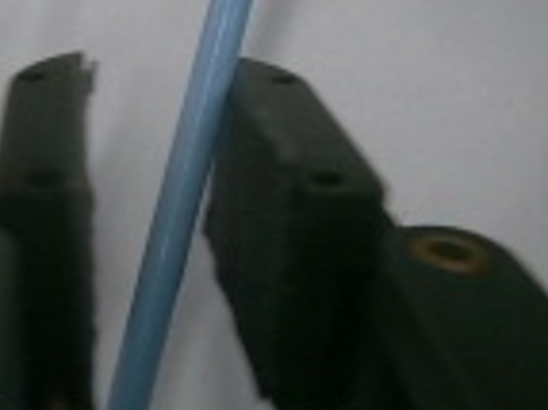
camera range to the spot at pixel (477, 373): 2.7 in.
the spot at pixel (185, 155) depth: 4.3 in.
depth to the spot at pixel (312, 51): 5.4 in.
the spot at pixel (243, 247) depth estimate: 3.9 in.
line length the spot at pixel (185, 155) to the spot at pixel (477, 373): 2.0 in.
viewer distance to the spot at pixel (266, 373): 3.7 in.
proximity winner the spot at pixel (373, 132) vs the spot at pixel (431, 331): The spot at pixel (431, 331).
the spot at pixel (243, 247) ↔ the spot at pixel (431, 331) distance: 1.2 in.
